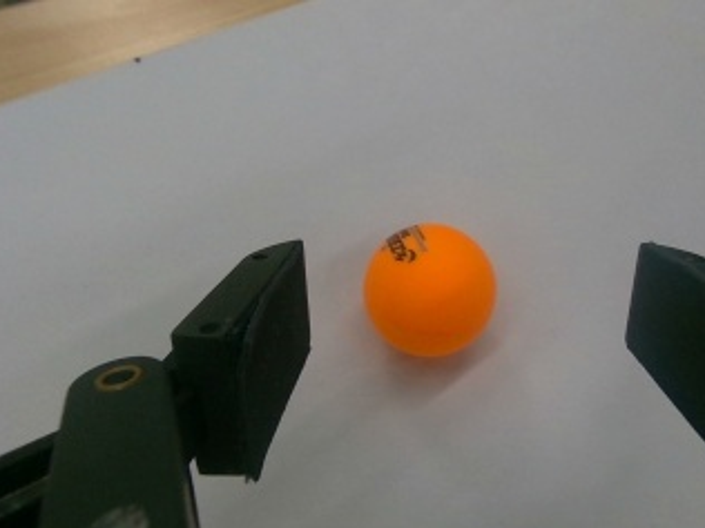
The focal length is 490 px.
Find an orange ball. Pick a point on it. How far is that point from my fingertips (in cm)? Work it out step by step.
Where the fingertips would meet: pixel (462, 276), depth ≈ 11.2 cm
Orange ball: pixel (429, 290), depth ≈ 13.2 cm
Forward = object depth - fingertip depth = 13.2 - 11.2 = 2.0 cm
Right of the fingertips ≈ -0.7 cm
Down from the fingertips ≈ 0.4 cm
Total distance = √(forward² + right² + down²) = √(2.0² + (-0.7)² + 0.4²) = 2.2 cm
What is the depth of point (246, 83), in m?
0.21
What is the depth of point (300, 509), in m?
0.13
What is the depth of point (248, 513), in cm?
13.0
